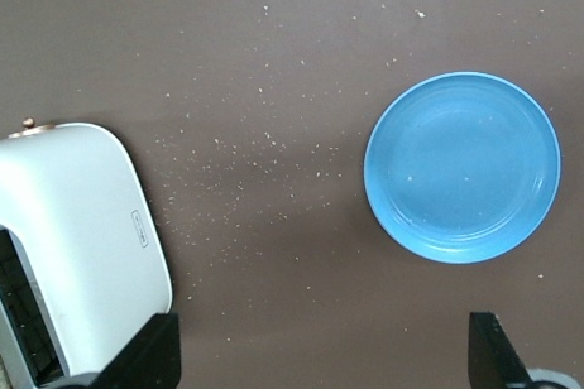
Question: To make more packing room between the gripper and the toaster, which direction should the toaster be pushed, as seen from the camera, right or left?
Answer: Left.

Question: To get the toaster out of the picture by the shortest sideways route, do I slide it left or right?
Answer: Left.

